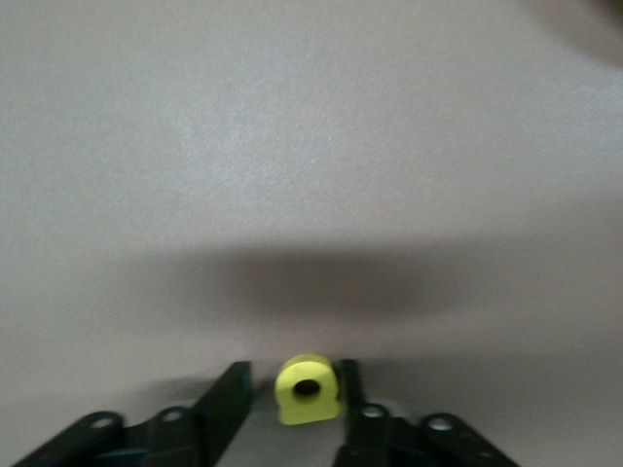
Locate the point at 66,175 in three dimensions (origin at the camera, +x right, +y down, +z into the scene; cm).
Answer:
(-9.3, -2.3, 14.1)

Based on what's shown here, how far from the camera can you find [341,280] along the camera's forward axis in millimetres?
149

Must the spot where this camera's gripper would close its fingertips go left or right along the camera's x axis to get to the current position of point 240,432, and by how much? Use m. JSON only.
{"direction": "left", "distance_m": 0.020}

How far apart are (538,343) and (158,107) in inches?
7.04

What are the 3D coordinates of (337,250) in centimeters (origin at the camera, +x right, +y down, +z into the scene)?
(0.9, 0.5, 14.8)

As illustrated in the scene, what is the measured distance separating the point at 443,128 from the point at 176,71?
0.340ft

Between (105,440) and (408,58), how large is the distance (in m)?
0.16

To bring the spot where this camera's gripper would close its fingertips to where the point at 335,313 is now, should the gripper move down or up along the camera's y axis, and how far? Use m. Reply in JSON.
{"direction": "up", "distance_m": 0.032}

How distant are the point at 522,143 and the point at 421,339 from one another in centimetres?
8.8

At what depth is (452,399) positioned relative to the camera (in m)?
0.16

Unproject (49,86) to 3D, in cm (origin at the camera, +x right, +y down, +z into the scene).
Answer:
(-9.8, -5.6, 13.8)

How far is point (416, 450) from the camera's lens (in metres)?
0.10

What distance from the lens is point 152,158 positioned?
0.14m

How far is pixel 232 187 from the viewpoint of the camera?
0.14 meters

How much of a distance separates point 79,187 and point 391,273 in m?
0.12

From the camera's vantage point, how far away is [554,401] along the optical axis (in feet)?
0.52

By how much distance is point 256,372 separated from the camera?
0.495 ft

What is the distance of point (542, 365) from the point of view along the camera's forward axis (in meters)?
0.16

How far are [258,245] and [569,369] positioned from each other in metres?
0.14

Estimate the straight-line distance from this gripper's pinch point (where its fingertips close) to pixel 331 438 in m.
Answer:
0.03

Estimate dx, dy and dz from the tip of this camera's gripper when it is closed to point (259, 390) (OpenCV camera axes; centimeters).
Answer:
(-1.2, -0.1, -1.3)

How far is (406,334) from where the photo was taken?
15.3 centimetres
